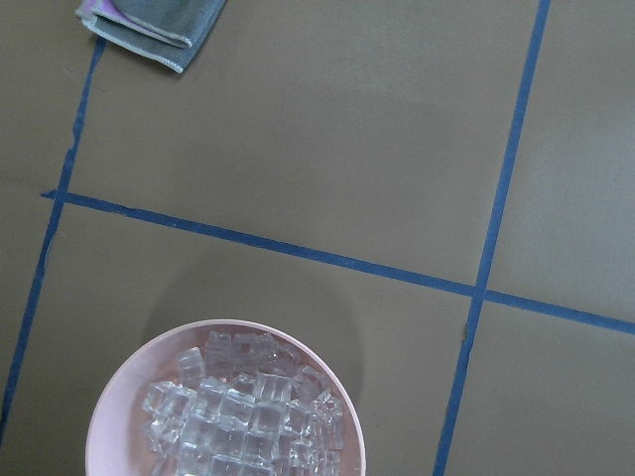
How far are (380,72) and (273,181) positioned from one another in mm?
145

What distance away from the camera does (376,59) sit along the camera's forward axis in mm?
434

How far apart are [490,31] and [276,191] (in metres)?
0.253

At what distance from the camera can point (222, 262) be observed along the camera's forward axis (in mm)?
430

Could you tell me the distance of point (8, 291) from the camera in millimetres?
436

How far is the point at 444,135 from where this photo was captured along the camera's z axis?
429 millimetres

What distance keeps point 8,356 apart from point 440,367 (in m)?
0.405

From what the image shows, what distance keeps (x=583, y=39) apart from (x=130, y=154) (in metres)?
0.442

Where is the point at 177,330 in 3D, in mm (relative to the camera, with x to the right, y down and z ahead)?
(-102, 68, 332)

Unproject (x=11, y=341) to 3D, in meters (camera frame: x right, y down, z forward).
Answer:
(-0.292, 0.100, 0.434)

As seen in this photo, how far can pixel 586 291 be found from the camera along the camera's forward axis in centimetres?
41.8

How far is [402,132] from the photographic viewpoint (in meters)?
0.431

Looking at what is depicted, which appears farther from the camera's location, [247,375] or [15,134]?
[15,134]

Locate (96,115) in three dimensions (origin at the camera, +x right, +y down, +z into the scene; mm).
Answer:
(-213, -116, 440)

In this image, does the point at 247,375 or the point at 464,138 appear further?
the point at 464,138

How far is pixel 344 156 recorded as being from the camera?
1.414 feet

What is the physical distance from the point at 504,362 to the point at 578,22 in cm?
32.6

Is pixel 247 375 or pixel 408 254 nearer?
pixel 247 375

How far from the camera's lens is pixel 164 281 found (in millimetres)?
431

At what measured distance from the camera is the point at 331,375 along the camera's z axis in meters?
0.326

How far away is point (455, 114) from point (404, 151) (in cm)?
5.9
